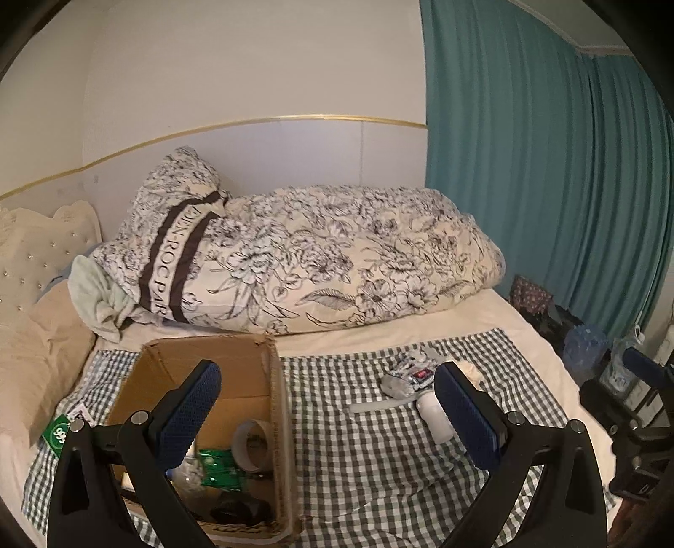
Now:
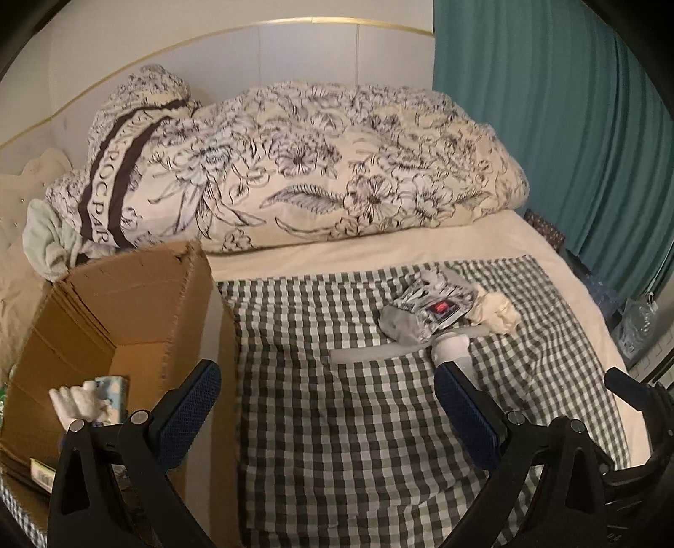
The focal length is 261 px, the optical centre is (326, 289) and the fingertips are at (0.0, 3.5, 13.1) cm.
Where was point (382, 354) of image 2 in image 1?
[383, 406]
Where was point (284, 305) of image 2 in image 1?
[315, 375]
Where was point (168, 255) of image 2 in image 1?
[250, 342]
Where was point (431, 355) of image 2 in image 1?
[416, 405]
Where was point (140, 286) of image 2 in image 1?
[221, 359]
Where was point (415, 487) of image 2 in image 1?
[408, 484]
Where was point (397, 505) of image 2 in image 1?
[397, 494]
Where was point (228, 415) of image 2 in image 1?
[289, 441]
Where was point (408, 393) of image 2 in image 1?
[401, 429]
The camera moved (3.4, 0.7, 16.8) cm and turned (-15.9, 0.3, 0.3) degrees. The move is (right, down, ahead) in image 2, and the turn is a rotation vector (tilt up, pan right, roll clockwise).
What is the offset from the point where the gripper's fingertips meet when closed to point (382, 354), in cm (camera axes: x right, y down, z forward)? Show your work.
Match in image 1: (383, 406)
Lens distortion: too large to triangulate
Estimated depth ≈ 30.0 cm
Right of the camera ≈ 6.7 cm
Down from the camera ≈ 7.8 cm
From the fingertips = (right, down, depth) − fingertips = (6.7, 7.8, 30.0) − (0.0, 3.5, 13.1) = (6.7, 4.3, 16.9) cm
Between the fingers? no
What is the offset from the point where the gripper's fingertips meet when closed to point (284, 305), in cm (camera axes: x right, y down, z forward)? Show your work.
Match in image 1: (315, 375)
Lens distortion: small
With the camera's turn undone = (315, 375) rotated by (15.9, -0.3, -0.3) degrees = (314, 300)
Parallax in x = 314 − 284 = 30 px
Pixels from centre = 314 − 326 = -12 px
Depth = (focal length × move right − pixels from centre × move ahead) / parallax = (261 × 3.4 − (-12) × 16.8) / 30 = (887.4 − (-201.6)) / 30 = 1089 / 30 = 36.3 cm
Right of the camera = (x − centre x) × depth / focal length = (284 − 326) × 36.3 / 261 = -5.8 cm
Down from the camera = (y − centre y) × depth / focal length = (305 − 289) × 36.3 / 261 = 2.2 cm
From the fingertips = (right, down, depth) − fingertips = (-5.8, 2.2, 36.3) − (0.0, 3.5, 13.1) = (-5.8, -1.3, 23.2) cm
Between the fingers? no
